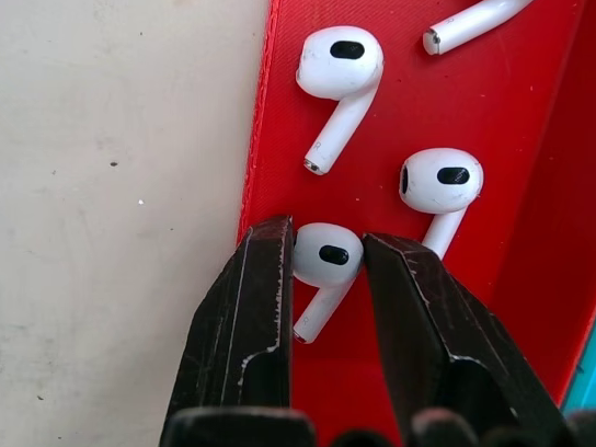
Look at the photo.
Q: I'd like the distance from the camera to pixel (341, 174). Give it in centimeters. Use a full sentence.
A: Pixel (341, 174) sits 10.3 cm from the camera.
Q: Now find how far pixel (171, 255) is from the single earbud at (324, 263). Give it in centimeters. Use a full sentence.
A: The distance of the single earbud at (324, 263) from pixel (171, 255) is about 4.1 cm.
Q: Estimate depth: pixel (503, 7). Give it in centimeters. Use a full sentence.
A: Along the camera's viewing axis, pixel (503, 7) is 9.0 cm out.
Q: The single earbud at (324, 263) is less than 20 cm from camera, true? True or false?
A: True
